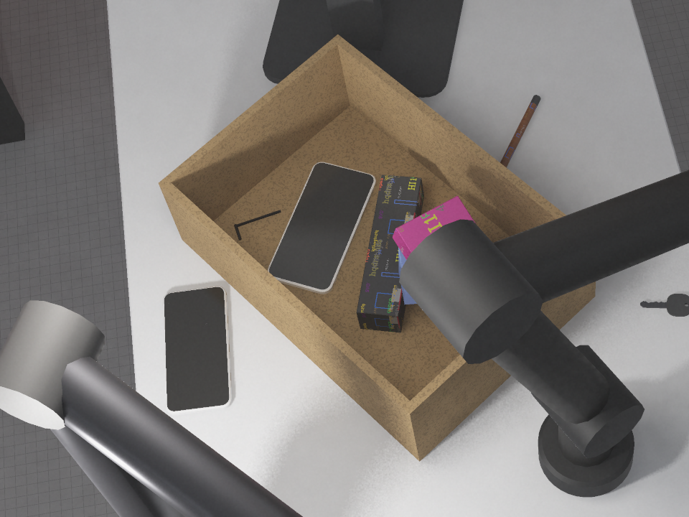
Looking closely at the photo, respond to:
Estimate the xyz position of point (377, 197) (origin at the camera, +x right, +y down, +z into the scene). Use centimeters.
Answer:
(3.6, -6.6, 170.7)

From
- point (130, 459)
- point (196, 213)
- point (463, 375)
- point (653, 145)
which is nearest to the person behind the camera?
point (130, 459)

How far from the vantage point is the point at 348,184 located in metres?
1.757

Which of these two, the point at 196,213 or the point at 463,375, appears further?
the point at 196,213

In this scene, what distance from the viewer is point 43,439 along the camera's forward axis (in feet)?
8.858

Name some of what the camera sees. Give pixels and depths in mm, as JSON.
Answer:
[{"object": "pen", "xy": [520, 130], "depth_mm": 1767}, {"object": "hex key", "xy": [252, 220], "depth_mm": 1755}]

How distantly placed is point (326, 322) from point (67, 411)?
2.026ft

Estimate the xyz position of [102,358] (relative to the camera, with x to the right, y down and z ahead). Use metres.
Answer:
(-0.424, 0.175, 2.763)

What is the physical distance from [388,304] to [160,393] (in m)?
0.261

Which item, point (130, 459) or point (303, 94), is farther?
point (303, 94)

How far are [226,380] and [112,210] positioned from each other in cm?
130.9

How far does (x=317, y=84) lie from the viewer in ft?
5.709

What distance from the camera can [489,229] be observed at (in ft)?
5.632

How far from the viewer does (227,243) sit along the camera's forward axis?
63.40 inches

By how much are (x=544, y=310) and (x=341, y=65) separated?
376 millimetres

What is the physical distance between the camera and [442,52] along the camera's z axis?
1.831m

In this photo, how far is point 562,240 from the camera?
1164mm

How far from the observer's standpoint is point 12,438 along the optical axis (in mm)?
2708
